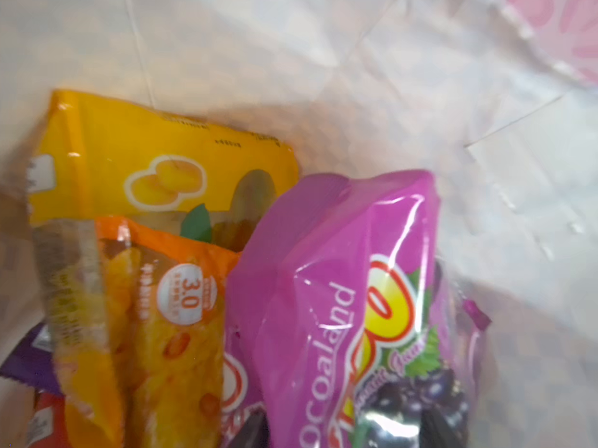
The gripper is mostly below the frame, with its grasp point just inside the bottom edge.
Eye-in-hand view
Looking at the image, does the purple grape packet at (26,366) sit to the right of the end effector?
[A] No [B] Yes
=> [A]
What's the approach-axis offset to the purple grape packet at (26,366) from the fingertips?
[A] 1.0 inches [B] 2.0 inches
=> [B]
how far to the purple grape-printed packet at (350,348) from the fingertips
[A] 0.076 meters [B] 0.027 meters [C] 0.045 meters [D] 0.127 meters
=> [B]
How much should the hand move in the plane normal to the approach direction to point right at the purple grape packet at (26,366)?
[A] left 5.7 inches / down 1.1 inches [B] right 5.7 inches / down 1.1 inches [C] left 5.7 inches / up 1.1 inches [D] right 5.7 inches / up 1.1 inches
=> [A]
